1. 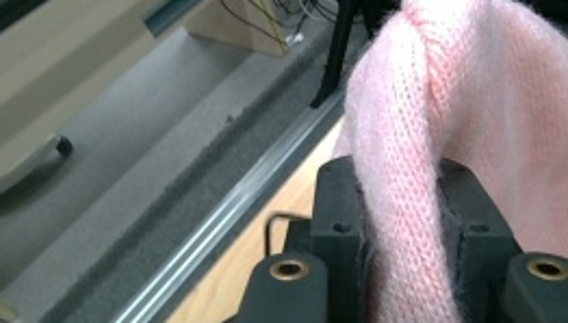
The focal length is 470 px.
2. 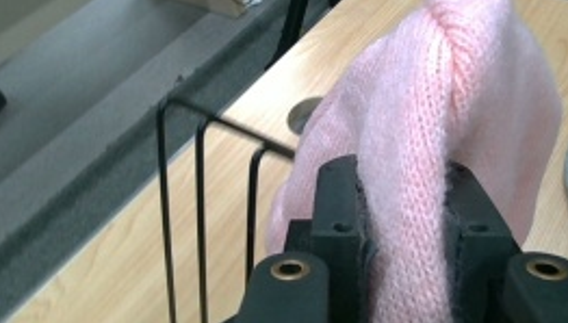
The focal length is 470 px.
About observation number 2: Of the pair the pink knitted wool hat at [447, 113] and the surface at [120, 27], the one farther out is the surface at [120, 27].
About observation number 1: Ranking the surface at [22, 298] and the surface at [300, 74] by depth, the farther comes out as the surface at [300, 74].
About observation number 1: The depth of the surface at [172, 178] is 1.48 meters.
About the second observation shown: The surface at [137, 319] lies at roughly 0.35 meters from the camera.
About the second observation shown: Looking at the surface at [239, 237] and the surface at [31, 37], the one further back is the surface at [31, 37].
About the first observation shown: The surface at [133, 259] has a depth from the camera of 1.33 meters.
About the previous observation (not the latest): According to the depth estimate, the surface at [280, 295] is 0.07 meters from the camera.
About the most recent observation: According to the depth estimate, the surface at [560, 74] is 0.38 meters from the camera.
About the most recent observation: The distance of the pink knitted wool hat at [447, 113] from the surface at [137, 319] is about 0.32 meters.
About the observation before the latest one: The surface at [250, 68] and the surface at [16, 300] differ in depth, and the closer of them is the surface at [16, 300].
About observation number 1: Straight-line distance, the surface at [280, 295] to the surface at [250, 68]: 1.71 meters.
